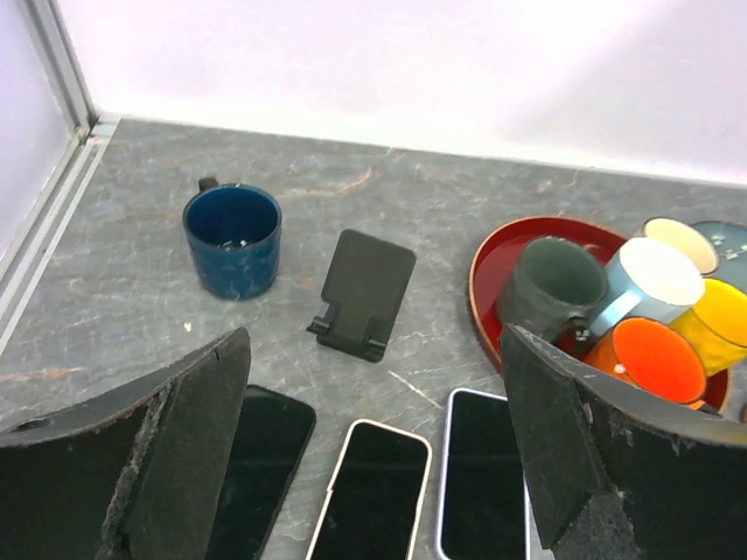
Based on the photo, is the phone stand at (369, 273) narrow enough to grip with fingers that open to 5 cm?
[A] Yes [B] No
B
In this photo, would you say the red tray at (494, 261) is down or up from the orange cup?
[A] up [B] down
A
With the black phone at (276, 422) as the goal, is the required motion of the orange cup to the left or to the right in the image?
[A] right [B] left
B
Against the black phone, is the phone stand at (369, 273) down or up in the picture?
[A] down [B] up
B
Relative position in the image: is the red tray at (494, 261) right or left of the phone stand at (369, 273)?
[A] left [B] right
B
